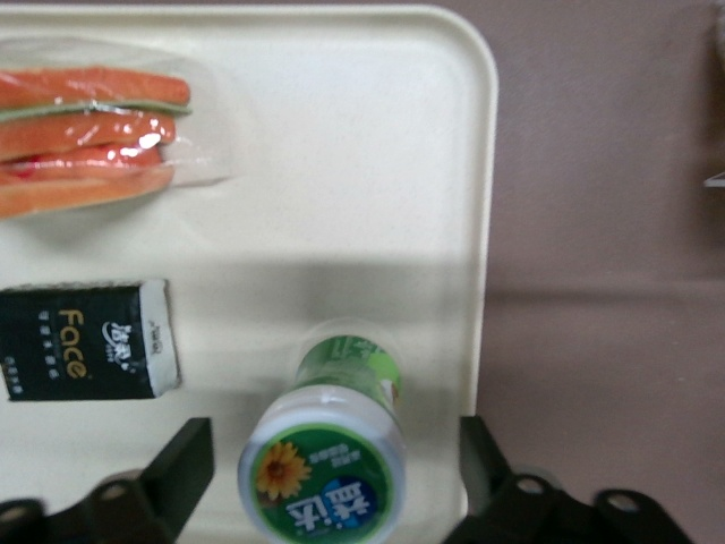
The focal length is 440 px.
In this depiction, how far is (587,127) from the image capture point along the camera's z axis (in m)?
0.19

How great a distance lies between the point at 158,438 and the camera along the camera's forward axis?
9.03 inches

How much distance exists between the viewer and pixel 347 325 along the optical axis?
214 mm

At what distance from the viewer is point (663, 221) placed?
197mm

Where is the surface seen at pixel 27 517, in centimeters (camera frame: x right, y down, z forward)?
(-7.0, 5.1, 9.0)

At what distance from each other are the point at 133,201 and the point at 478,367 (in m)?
0.18

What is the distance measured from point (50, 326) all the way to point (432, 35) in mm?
211

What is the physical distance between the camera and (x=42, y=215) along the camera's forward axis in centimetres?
21.4

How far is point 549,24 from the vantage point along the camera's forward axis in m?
0.19

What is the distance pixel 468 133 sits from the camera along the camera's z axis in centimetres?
19.5

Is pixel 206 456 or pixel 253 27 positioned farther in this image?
pixel 253 27

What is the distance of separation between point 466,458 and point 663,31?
7.64 inches

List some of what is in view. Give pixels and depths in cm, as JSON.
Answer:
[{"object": "green gum", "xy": [330, 465], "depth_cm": 13.5}, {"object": "cream tray", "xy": [341, 170], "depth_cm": 20.2}]

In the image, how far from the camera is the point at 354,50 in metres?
0.19

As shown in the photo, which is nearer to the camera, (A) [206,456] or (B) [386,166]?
(A) [206,456]

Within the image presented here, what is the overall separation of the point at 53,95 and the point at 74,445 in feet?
0.60

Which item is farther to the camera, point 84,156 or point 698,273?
point 698,273

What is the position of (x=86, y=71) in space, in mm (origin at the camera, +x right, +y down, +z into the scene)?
(-100, -72, 154)
